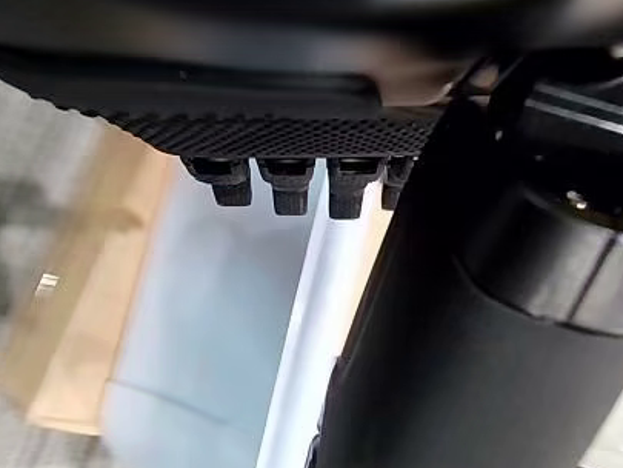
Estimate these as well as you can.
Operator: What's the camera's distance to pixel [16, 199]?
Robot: roughly 59.0 centimeters
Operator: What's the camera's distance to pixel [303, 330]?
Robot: roughly 28.7 centimeters
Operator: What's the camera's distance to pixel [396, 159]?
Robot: roughly 13.1 centimeters
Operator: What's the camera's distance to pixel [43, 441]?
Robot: roughly 62.7 centimeters
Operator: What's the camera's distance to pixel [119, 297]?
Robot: roughly 49.9 centimeters
